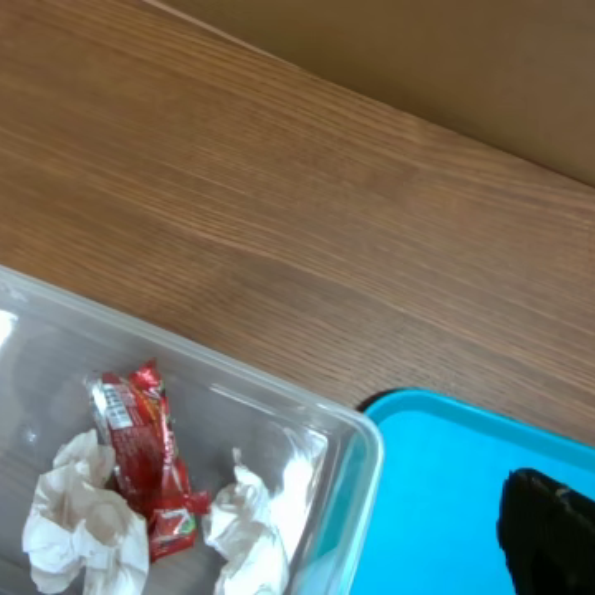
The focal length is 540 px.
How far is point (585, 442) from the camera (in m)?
0.394
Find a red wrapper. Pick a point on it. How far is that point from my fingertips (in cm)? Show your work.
Where the fingertips would meet: pixel (241, 489), depth ≈ 9.5 cm
Red wrapper: pixel (129, 399), depth ≈ 35.8 cm
Forward = object depth − fingertip depth = 35.8 − 9.5 = 26.3 cm
Right of the fingertips ≈ -7.7 cm
Down from the fingertips ≈ 3.3 cm
Straight-line distance = √(forward² + right² + down²) = √(26.3² + (-7.7)² + 3.3²) = 27.6 cm
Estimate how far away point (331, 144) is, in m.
0.455
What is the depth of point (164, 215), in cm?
43.8
